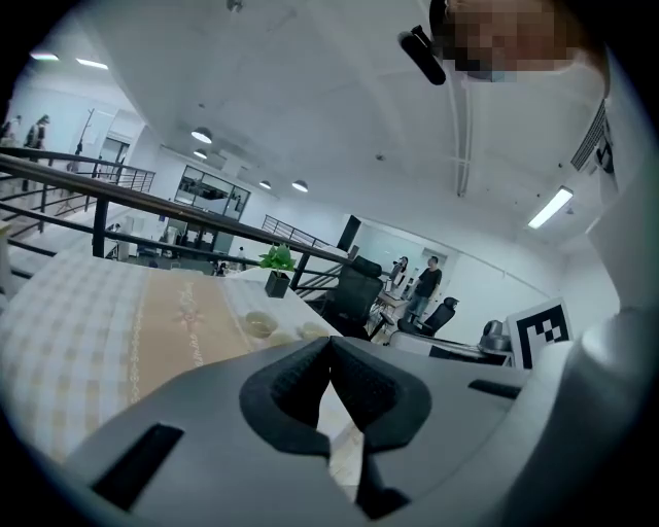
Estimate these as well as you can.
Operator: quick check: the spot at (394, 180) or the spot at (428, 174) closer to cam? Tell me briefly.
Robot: It looks like the spot at (428, 174) is nearer.
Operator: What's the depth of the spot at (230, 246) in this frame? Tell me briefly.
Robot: It's about 19.4 ft away.
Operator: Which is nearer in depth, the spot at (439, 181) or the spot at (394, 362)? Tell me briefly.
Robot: Going with the spot at (394, 362).
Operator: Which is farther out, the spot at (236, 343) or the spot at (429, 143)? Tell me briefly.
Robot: Farther: the spot at (429, 143)
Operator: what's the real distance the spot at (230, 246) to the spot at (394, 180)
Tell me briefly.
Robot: 21.3 ft or so.
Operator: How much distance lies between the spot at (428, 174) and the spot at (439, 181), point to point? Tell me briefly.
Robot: It's about 1.2 ft.
